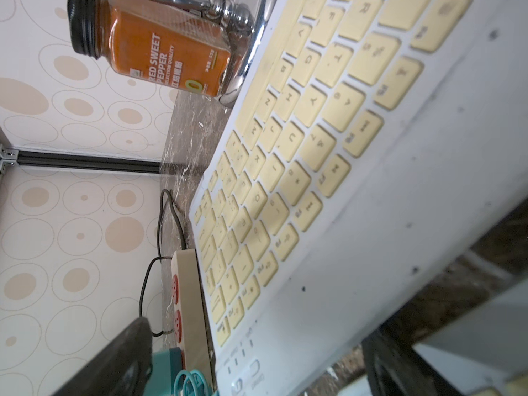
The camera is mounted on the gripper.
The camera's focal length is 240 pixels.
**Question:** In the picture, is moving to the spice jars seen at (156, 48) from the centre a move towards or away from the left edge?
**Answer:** towards

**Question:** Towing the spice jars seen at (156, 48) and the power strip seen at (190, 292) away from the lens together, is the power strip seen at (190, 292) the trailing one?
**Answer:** no

